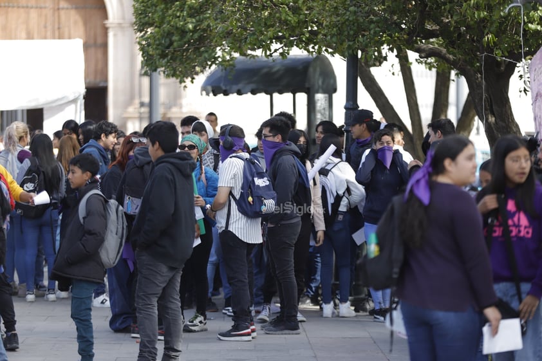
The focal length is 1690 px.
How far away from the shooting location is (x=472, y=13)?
15.3 metres

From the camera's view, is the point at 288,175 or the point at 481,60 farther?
the point at 481,60

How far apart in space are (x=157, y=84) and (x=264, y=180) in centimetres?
1628

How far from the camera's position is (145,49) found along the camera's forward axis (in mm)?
23491

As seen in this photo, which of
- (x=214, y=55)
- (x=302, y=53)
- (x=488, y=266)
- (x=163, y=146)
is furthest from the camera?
(x=302, y=53)

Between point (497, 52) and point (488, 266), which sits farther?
point (497, 52)

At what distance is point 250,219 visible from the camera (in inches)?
550

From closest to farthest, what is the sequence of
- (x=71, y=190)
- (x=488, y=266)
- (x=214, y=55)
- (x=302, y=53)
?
(x=488, y=266) < (x=71, y=190) < (x=214, y=55) < (x=302, y=53)

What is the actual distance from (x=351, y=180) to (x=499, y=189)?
7283 mm

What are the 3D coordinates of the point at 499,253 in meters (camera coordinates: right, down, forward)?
(1.20, 0.39, 8.87)

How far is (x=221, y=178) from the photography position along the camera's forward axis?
1376 cm

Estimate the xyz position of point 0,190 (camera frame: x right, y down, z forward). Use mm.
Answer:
(-1970, 70, 12271)

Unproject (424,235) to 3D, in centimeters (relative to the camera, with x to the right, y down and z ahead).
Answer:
(69, 25, 761)

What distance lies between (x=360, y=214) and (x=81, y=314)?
5.48m

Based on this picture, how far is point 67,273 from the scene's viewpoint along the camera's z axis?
11.5 m

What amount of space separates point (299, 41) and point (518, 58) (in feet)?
9.04

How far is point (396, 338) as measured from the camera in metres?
14.7

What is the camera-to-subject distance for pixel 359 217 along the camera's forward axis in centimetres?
1661

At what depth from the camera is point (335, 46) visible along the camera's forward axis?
19.6 metres

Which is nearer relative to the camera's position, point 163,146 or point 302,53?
point 163,146

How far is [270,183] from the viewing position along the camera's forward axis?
14.0 meters

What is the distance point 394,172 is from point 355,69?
3652 millimetres

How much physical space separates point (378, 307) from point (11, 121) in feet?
89.7
